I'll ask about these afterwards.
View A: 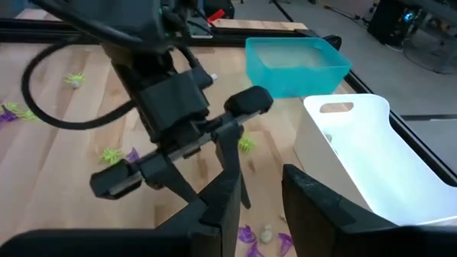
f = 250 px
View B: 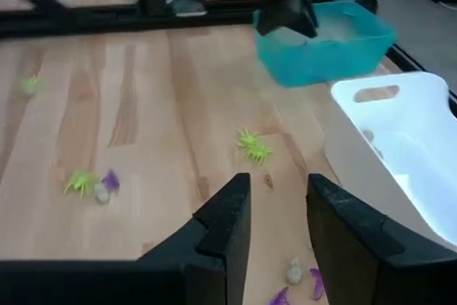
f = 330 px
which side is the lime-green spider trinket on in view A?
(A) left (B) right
(A) left
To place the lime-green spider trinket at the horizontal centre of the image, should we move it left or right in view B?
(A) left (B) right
(B) right
